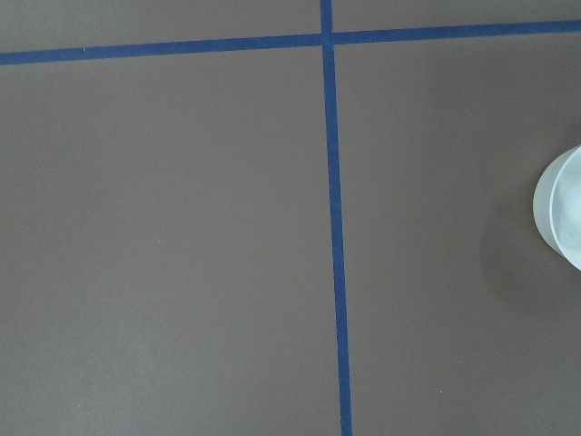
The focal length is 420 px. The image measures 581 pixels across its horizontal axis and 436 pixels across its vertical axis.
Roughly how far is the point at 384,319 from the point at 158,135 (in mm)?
257

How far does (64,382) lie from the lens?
38.5cm

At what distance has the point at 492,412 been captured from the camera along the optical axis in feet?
1.28

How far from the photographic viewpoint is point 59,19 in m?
0.35

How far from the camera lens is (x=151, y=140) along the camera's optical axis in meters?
0.36

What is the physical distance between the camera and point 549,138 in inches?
14.37

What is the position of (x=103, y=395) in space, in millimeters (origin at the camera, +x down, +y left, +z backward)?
(160, 172, -386)

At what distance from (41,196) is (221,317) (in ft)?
0.62

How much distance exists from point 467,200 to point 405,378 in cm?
17.0

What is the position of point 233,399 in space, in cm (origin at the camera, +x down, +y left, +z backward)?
(16.4, 5.2, -38.7)

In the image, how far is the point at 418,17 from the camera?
355 millimetres

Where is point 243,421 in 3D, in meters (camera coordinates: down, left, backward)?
(0.185, 0.043, -0.389)

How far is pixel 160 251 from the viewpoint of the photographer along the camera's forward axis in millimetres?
374

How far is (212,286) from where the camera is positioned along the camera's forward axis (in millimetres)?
377

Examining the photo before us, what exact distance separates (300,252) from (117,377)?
203mm

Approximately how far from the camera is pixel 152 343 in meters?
0.38

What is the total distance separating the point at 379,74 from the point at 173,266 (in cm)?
24.4

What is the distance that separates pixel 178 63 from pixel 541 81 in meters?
0.31
